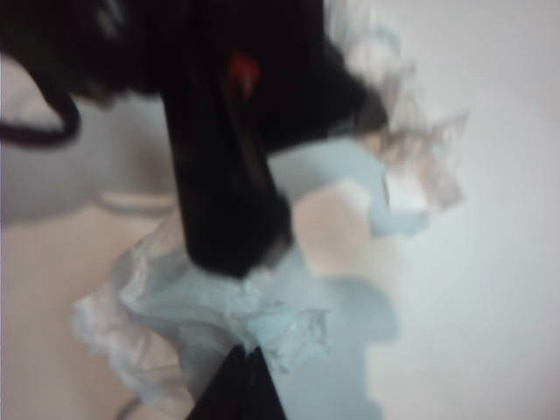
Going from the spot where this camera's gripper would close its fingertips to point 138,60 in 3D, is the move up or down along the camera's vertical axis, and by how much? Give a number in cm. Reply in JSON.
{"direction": "up", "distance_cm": 7.2}

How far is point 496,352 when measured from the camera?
0.575 ft

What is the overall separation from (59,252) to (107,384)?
81mm

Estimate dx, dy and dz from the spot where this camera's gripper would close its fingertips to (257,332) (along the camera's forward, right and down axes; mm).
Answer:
(18, 1, -2)

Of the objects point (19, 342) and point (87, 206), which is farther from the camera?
point (87, 206)

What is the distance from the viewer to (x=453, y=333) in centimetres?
18.1

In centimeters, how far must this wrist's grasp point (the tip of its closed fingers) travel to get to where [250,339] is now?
1.5

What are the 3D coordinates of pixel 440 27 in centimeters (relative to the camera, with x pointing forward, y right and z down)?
(26.5, 10.3, -12.0)

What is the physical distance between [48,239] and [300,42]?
0.638ft

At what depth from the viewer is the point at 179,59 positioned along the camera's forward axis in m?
0.090

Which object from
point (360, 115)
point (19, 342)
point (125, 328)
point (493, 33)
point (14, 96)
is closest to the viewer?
point (125, 328)

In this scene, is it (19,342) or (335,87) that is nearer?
(335,87)

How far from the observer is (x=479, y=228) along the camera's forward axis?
201 mm

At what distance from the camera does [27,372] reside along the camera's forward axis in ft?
0.639

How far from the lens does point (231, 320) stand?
0.365 feet

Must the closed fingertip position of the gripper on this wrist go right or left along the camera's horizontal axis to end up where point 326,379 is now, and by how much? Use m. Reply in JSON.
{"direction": "right", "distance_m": 0.028}

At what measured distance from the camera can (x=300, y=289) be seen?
7.78 inches

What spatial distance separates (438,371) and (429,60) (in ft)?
0.606

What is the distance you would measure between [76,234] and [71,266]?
0.019 metres

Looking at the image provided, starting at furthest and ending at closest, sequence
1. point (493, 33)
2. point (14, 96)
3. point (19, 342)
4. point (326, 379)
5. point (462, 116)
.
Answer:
point (14, 96) → point (493, 33) → point (462, 116) → point (19, 342) → point (326, 379)

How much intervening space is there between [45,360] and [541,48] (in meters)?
0.331

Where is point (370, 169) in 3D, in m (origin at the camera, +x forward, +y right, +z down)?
(0.224, 0.048, -0.022)

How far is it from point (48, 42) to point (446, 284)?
18.0 cm

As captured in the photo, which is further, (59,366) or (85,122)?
(85,122)

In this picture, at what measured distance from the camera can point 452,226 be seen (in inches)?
7.99

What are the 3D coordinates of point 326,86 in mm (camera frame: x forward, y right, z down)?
(134, 14, -41)

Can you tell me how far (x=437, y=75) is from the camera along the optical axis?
0.813ft
